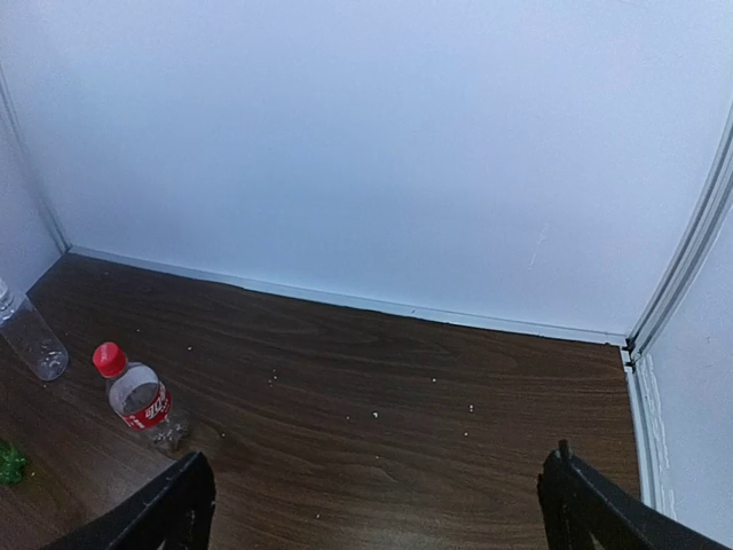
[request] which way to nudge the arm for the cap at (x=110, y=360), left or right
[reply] left
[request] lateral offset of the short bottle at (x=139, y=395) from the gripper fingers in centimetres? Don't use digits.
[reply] left: twenty-three centimetres
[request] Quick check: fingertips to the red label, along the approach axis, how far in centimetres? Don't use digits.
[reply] nineteen centimetres
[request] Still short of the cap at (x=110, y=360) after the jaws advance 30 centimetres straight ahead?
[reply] nope
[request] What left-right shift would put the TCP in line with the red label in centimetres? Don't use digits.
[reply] left: twenty-two centimetres
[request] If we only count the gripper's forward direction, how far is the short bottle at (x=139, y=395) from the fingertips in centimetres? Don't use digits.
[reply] eighteen centimetres
